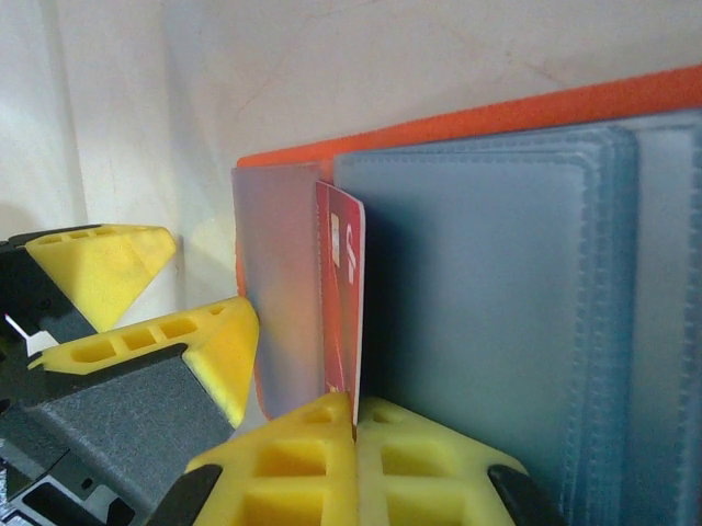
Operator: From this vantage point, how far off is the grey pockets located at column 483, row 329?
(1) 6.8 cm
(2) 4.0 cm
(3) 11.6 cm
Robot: 1
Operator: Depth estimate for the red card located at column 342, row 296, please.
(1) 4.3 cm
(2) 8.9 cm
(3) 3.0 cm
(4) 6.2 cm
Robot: 2
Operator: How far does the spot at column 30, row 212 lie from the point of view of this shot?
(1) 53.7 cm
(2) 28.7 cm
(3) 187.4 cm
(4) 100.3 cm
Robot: 1
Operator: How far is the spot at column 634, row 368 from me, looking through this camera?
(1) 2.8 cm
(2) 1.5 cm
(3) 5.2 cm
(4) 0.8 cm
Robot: 3
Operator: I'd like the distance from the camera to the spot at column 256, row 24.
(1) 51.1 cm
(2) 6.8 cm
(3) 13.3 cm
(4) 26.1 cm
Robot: 3
